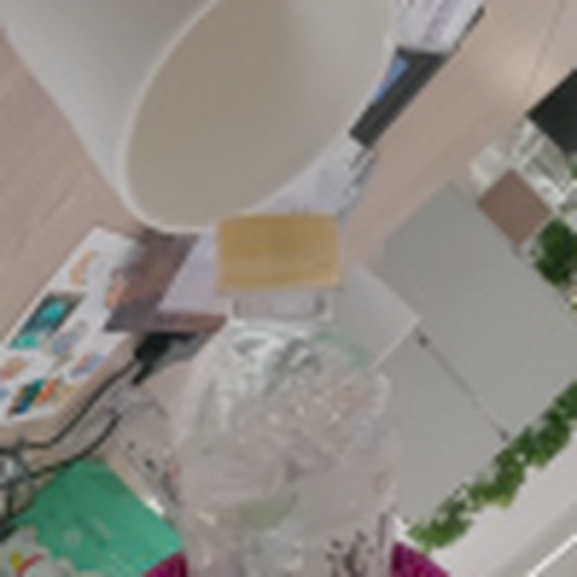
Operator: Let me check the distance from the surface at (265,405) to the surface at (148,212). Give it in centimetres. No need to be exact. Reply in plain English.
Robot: In the real scene, the surface at (265,405) and the surface at (148,212) are separated by 5 cm, point to point.
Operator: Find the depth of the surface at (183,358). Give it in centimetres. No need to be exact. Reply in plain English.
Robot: The surface at (183,358) appears at a camera distance of 53 cm.
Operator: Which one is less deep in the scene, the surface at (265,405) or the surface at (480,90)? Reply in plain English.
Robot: Measured from the camera, the closer of the surface at (265,405) and the surface at (480,90) is the surface at (265,405).
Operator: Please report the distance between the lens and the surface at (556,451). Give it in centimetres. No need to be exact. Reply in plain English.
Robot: Looking through the camera, the surface at (556,451) is about 268 cm away.
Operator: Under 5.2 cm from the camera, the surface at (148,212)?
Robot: no
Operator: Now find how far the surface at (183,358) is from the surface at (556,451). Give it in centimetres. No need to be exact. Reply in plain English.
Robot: From the surface at (556,451) to the surface at (183,358) it is 291 cm.
